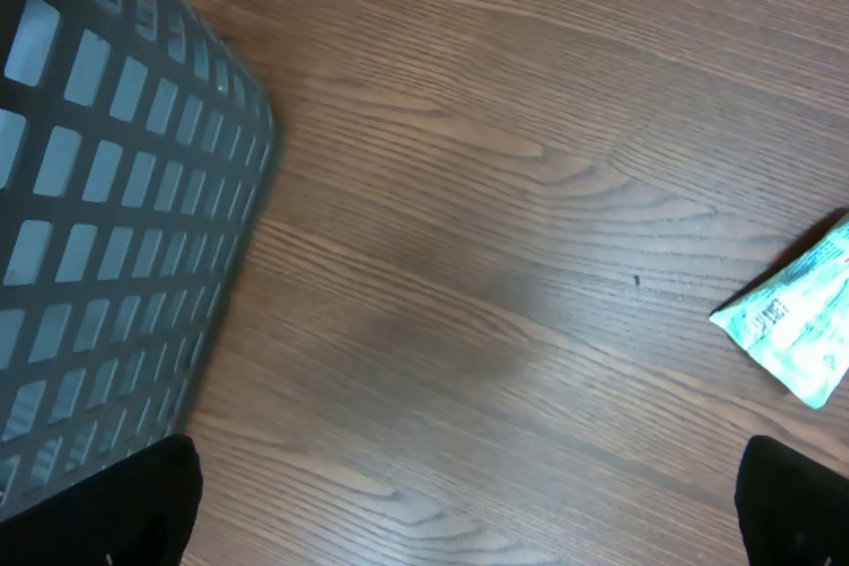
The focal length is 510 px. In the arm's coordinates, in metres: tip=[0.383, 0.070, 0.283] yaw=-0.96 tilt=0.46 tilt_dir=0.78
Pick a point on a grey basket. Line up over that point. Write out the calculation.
Grey basket: at (117, 131)
Going straight down, the gripper lands at: (491, 327)
Error right in the picture ≈ -0.157 m
Error up in the picture ≈ 0.098 m
Picture right, in the arm's axes = (cos(yaw), sin(yaw)) = (cos(-0.96), sin(-0.96)) = (0.574, -0.819)
Picture up, in the arm's axes = (-sin(yaw), cos(yaw)) = (0.819, 0.574)
Move = error right × picture right + error up × picture up = -0.157 × (0.574, -0.819) + 0.098 × (0.819, 0.574) = (-0.010, 0.185) m
Goal = tip + move = (0.383, 0.070) + (-0.010, 0.185) = (0.373, 0.255) m
Length of the move = √((-0.010)² + 0.185²) = 0.185 m
Already lined up (within 0.02 m)? 0.185 ≥ 0.02, so no
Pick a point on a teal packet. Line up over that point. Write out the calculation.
Teal packet: at (797, 321)
Going straight down, the gripper lands at: (491, 327)
Error right in the picture ≈ 0.206 m
Error up in the picture ≈ 0.010 m
Picture right, in the arm's axes = (cos(yaw), sin(yaw)) = (cos(-0.96), sin(-0.96)) = (0.574, -0.819)
Picture up, in the arm's axes = (-sin(yaw), cos(yaw)) = (0.819, 0.574)
Move = error right × picture right + error up × picture up = 0.206 × (0.574, -0.819) + 0.010 × (0.819, 0.574) = (0.126, -0.163) m
Goal = tip + move = (0.383, 0.070) + (0.126, -0.163) = (0.509, -0.093) m
Length of the move = √(0.126² + (-0.163)²) = 0.206 m
Already lined up (within 0.02 m)? 0.206 ≥ 0.02, so no
